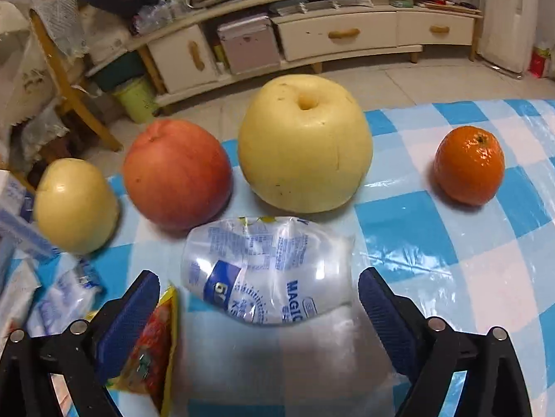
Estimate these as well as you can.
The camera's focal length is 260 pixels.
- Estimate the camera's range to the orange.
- approx. 107mm
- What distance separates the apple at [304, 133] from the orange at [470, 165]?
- approx. 99mm
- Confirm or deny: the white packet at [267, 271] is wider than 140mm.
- no
